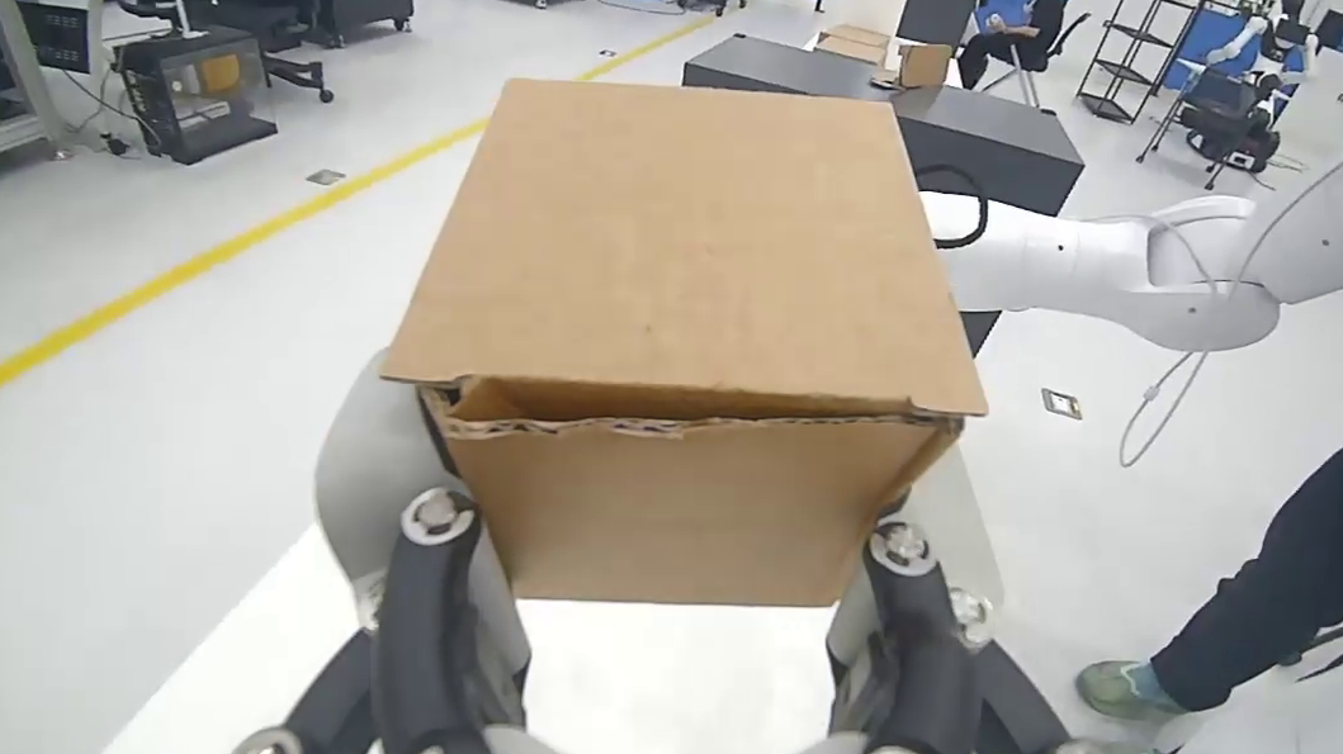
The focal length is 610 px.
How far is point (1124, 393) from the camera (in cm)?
211.3
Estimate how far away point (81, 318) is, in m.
1.61
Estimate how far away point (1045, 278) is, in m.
0.51
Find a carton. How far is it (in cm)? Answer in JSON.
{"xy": [675, 349], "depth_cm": 8.2}
